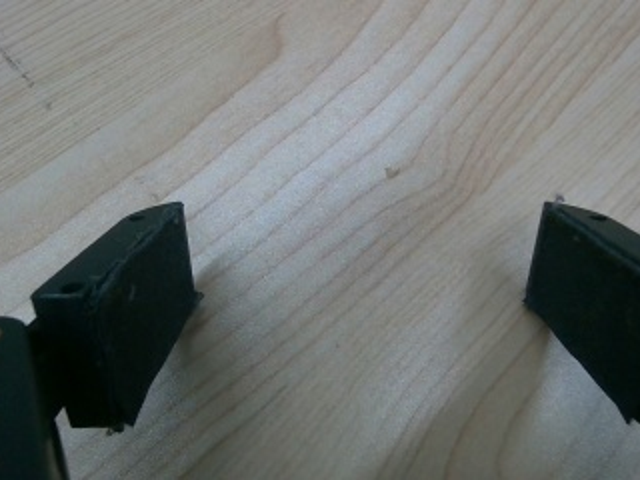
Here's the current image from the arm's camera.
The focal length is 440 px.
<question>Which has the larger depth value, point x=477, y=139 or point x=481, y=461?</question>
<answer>Point x=477, y=139.</answer>
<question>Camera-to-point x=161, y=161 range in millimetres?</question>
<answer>Roughly 121 mm.</answer>
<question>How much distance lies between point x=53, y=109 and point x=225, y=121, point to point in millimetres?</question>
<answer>Roughly 51 mm in a straight line.</answer>
